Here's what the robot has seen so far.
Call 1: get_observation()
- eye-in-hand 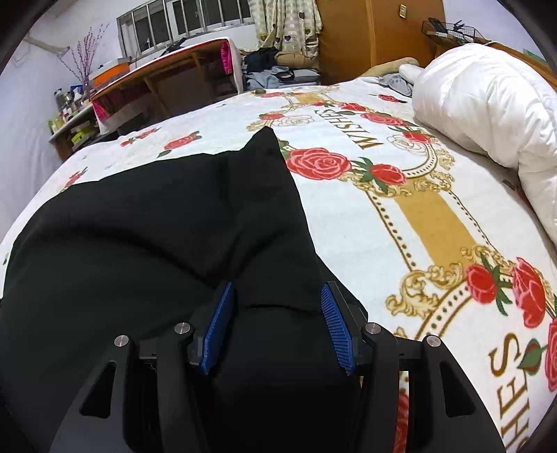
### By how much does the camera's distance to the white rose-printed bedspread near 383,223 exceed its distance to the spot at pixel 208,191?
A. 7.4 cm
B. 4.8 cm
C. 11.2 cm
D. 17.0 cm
B

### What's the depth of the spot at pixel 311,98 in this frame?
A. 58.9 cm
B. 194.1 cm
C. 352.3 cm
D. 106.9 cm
A

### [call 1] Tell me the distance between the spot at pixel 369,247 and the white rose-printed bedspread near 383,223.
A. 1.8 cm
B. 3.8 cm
B

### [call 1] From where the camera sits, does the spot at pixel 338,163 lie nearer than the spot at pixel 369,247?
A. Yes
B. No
B

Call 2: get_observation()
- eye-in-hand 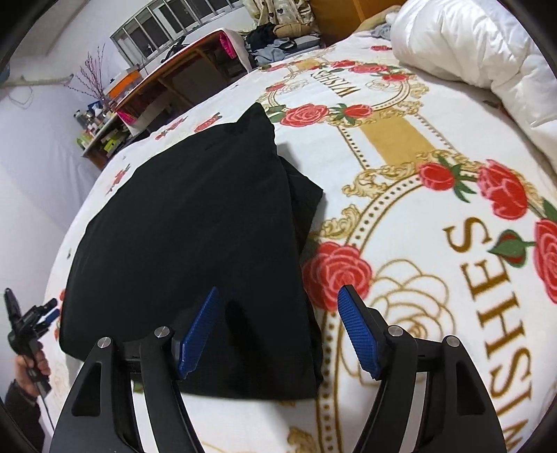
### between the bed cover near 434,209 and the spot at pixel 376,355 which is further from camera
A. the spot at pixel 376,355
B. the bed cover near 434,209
B

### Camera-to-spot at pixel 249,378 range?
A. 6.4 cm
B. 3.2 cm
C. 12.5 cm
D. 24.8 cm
C

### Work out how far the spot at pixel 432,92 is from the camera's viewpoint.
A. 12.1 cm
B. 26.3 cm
B

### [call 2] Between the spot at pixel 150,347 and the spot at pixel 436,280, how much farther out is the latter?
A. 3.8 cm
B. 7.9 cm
B

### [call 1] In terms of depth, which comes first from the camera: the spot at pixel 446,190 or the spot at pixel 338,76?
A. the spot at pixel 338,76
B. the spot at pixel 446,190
B

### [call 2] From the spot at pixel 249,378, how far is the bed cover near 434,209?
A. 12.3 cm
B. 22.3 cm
B

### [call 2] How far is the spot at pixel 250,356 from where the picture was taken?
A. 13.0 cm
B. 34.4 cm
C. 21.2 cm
A

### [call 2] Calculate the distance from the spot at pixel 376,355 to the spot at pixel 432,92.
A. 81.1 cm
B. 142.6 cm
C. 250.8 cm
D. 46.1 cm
D

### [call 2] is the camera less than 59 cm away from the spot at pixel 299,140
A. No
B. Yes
B

